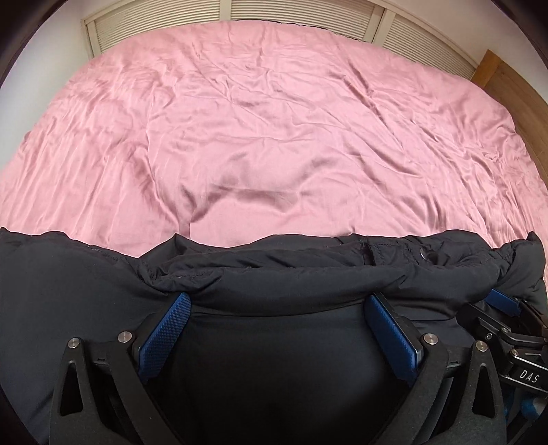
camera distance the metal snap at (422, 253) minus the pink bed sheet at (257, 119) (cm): -10.9
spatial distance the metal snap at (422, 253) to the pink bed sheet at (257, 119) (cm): 24.3
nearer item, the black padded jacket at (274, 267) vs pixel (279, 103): black padded jacket at (274, 267)
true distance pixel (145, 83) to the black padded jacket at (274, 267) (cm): 43.0
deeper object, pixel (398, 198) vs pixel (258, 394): pixel (398, 198)
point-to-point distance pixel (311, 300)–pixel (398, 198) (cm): 20.3
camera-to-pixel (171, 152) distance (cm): 21.2
